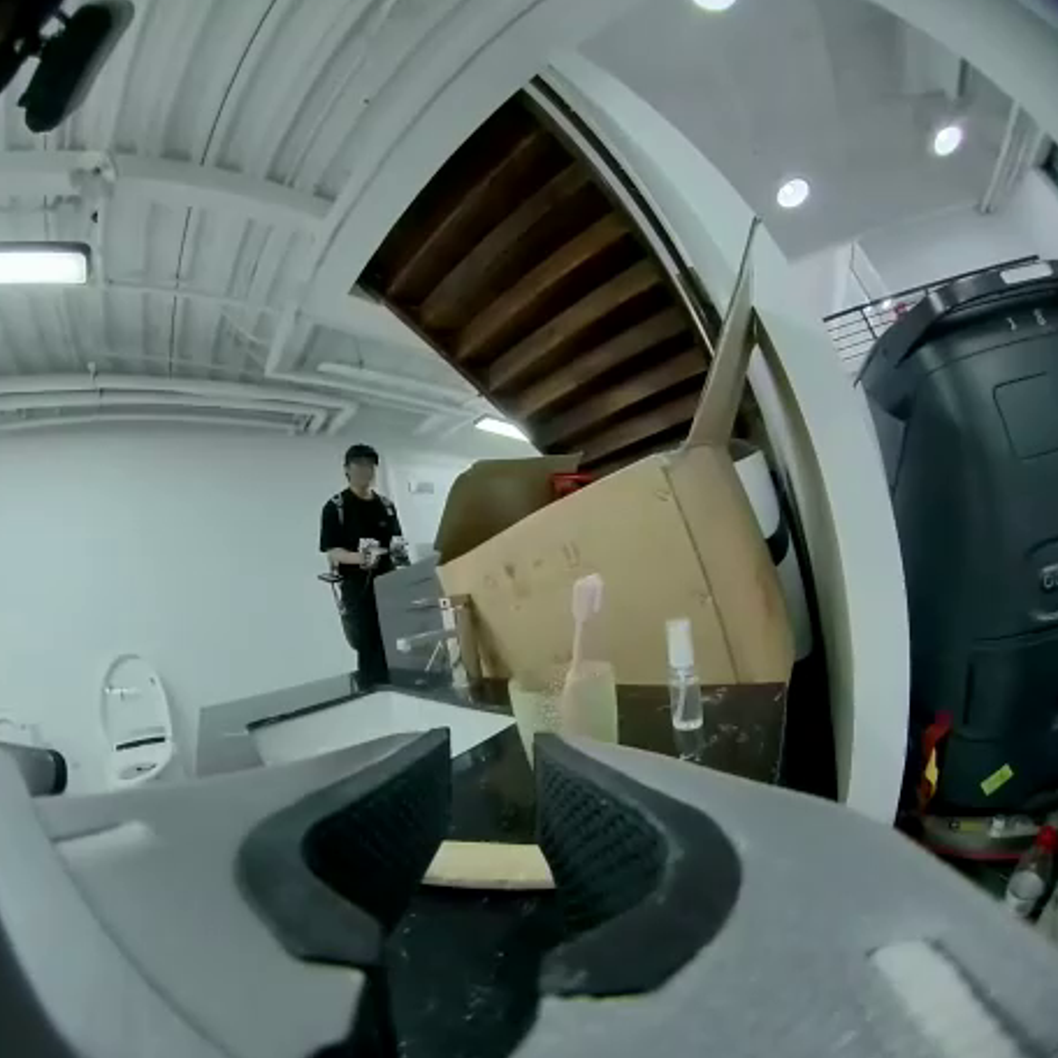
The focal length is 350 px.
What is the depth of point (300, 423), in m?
2.369
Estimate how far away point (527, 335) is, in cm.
173.6
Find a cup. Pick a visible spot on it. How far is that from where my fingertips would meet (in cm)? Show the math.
Where the fingertips would meet: at (469, 732), depth: about 10.7 cm
Cup: at (585, 713), depth: about 21.8 cm
Forward = object depth - fingertip depth = 21.8 - 10.7 = 11.1 cm
Right of the fingertips: about 7.0 cm
Down from the fingertips: about 4.4 cm
Distance = sqrt(forward^2 + right^2 + down^2) = sqrt(11.1^2 + 7.0^2 + 4.4^2) = 13.8 cm
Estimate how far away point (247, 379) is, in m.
2.035
